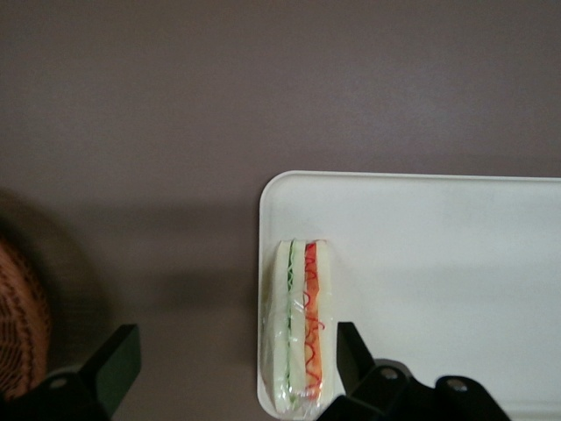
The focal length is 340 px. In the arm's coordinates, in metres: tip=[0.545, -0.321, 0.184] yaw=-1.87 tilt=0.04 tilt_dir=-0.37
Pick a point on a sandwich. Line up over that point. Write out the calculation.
Sandwich: pixel (301, 328)
Where the gripper would land: (269, 245)
Error right in the picture: about 0.029 m
Error up in the picture: about -0.060 m
Picture right, in the arm's axes = (cos(yaw), sin(yaw)) = (cos(-1.87), sin(-1.87)) = (-0.295, -0.956)
Picture up, in the arm's axes = (-sin(yaw), cos(yaw)) = (0.956, -0.295)
Move = error right * picture right + error up * picture up = 0.029 * (-0.295, -0.956) + (-0.060) * (0.956, -0.295) = (-0.066, -0.010) m
Goal = tip + move = (0.545, -0.321) + (-0.066, -0.010) = (0.479, -0.331) m
Length of the move = sqrt((-0.066)^2 + (-0.010)^2) = 0.067 m
Already lined up (within 0.02 m)? 0.067 >= 0.02, so no
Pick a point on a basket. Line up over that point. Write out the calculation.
Basket: pixel (17, 324)
Where the gripper would land: (269, 245)
Error right in the picture: about -0.213 m
Error up in the picture: about -0.055 m
Picture right, in the arm's axes = (cos(yaw), sin(yaw)) = (cos(-1.87), sin(-1.87)) = (-0.295, -0.956)
Picture up, in the arm's axes = (-sin(yaw), cos(yaw)) = (0.956, -0.295)
Move = error right * picture right + error up * picture up = -0.213 * (-0.295, -0.956) + (-0.055) * (0.956, -0.295) = (0.010, 0.220) m
Goal = tip + move = (0.545, -0.321) + (0.010, 0.220) = (0.555, -0.101) m
Length of the move = sqrt(0.010^2 + 0.220^2) = 0.220 m
Already lined up (within 0.02 m)? 0.220 >= 0.02, so no
